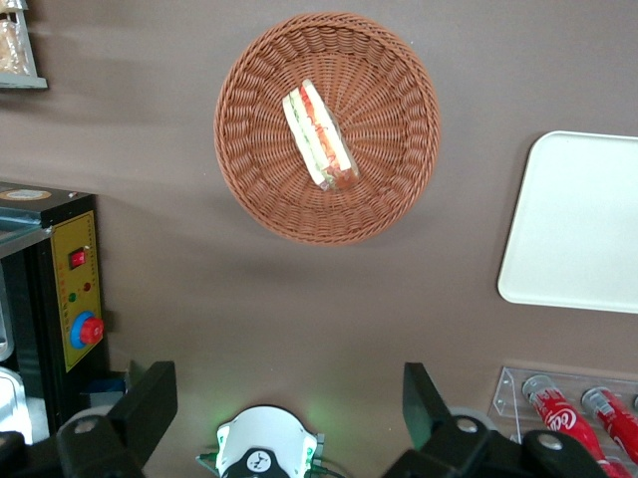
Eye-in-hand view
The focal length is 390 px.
Question: From where this photo was taken, how far away is point (331, 216) in centimetres? Format: JSON
Answer: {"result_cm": 57.2}

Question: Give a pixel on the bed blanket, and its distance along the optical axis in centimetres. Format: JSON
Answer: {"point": null, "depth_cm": null}

Question: Locate the basket and estimate the distance from the camera (centimetres). Format: JSON
Answer: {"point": [249, 170], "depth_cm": 55.5}

Question: I want to know how far point (90, 217) is from the sandwich at (320, 135). [centimetres] Format: JSON
Answer: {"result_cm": 39.0}

Question: Estimate how far point (495, 33) lies from point (104, 165) in the physical scene. [centimetres] Format: JSON
Answer: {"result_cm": 58.7}

